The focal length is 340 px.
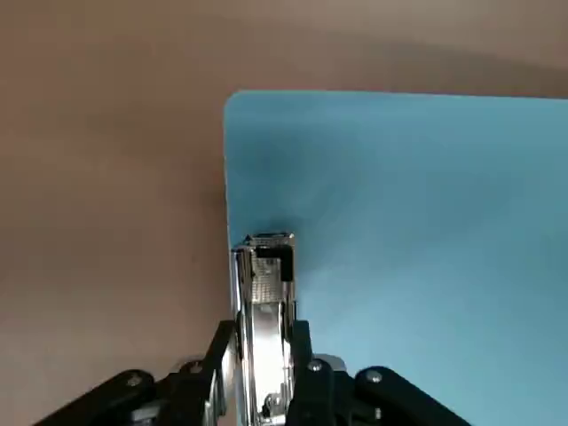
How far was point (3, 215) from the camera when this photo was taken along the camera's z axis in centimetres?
22.3

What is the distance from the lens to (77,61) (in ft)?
0.689

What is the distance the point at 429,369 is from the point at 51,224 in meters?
0.241

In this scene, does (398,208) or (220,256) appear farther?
(220,256)

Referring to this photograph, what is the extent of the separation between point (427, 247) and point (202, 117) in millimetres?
152

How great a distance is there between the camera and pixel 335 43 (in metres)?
0.212

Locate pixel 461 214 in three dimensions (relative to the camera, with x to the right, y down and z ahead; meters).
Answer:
(0.078, 0.000, 0.152)

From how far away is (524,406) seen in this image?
0.170m

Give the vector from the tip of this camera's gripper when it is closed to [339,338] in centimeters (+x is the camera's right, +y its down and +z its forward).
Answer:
(3.3, 0.2, 0.1)

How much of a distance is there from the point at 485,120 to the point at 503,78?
0.314 ft

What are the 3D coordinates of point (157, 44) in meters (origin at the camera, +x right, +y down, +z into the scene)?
(-0.078, -0.104, 0.209)

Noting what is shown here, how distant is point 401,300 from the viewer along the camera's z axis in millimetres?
156

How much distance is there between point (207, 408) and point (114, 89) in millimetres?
197

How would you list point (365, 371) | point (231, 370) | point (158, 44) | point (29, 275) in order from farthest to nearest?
point (29, 275) > point (158, 44) > point (231, 370) > point (365, 371)

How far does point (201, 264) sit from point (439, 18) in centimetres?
21.5

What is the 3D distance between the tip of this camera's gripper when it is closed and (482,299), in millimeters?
101

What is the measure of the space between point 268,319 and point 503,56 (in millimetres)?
213

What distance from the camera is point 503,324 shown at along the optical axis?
0.530ft

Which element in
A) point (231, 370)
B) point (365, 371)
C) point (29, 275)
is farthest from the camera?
point (29, 275)

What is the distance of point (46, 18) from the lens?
0.676ft

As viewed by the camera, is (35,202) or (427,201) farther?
(35,202)

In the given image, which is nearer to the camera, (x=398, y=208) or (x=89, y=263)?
(x=398, y=208)

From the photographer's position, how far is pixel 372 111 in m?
0.142

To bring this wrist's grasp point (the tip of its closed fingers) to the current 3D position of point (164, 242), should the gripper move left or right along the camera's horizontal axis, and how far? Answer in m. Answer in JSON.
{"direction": "left", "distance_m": 0.071}

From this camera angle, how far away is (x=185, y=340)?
0.775ft

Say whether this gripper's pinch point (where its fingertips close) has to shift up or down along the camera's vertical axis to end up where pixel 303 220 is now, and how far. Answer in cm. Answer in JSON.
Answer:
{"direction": "up", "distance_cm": 5.2}

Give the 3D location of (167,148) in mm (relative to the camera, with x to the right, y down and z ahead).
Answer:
(-75, -42, 218)
